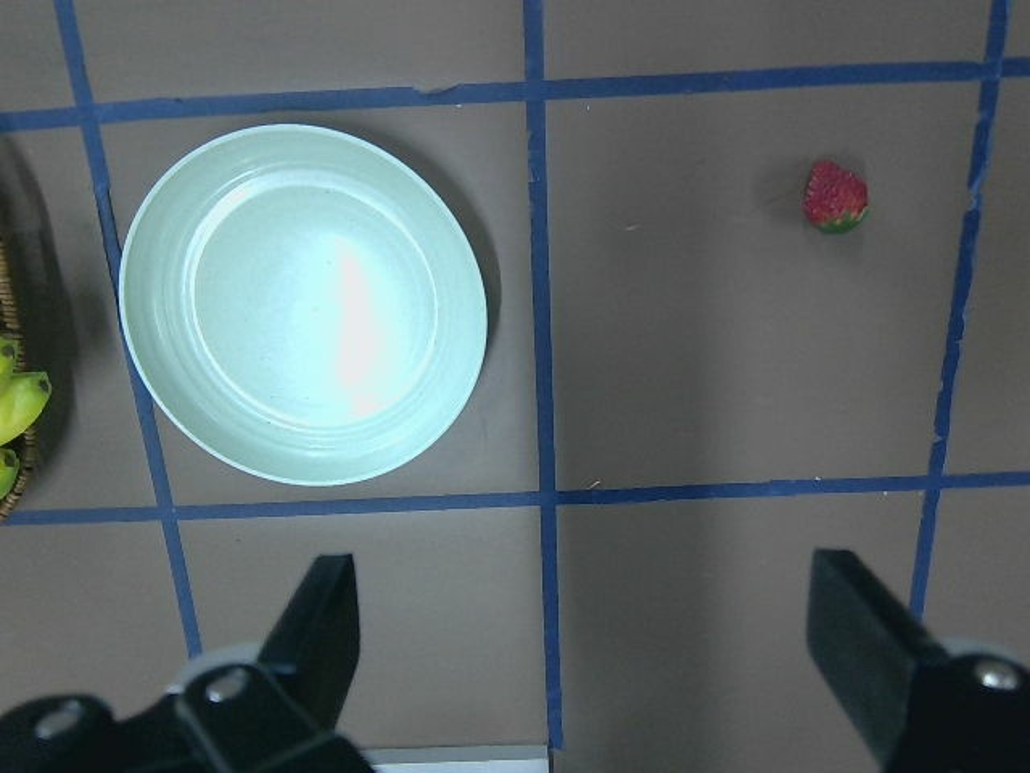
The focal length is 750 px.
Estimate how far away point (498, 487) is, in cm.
46.7
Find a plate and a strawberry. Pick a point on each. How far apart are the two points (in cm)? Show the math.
Plate: at (301, 301), depth ~ 42.5 cm
Strawberry: at (834, 194), depth ~ 38.8 cm
Difference across the image ~ 29.1 cm
Depth difference = 42.5 - 38.8 = 3.7 cm
Total distance = sqrt(difference across the image**2 + depth difference**2) = sqrt(29.1**2 + 3.7**2) = 29.3 cm
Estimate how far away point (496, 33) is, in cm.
38.6
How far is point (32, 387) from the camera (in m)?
0.382
